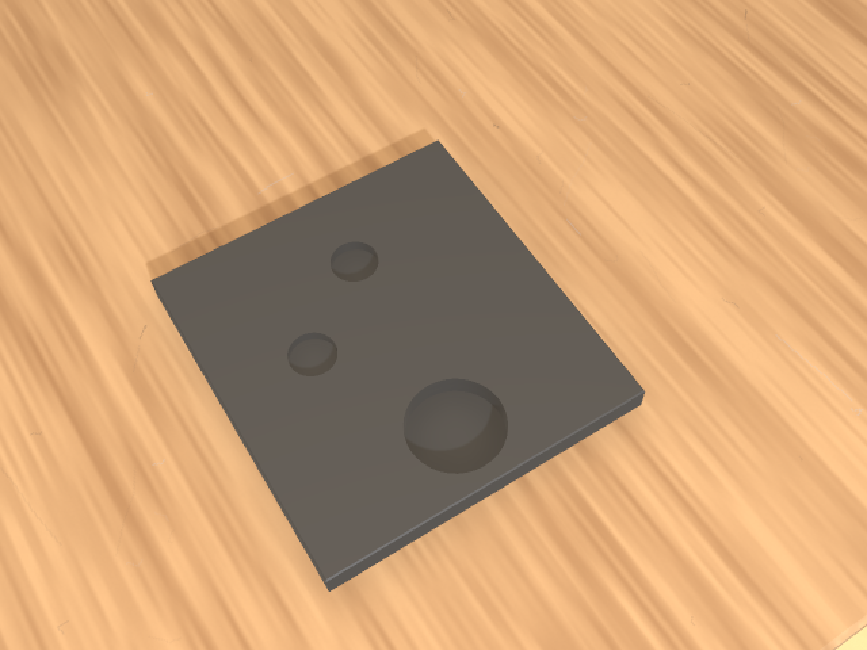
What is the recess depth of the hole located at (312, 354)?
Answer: Around 0.004 m
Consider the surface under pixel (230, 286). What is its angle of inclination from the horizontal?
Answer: Around 0 degrees
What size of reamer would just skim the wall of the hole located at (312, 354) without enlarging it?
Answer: Around 0.016 m
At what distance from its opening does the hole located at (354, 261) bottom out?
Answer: Around 0.005 m
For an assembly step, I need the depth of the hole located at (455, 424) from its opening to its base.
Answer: Around 0.008 m
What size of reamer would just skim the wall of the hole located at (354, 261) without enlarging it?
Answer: Around 0.017 m
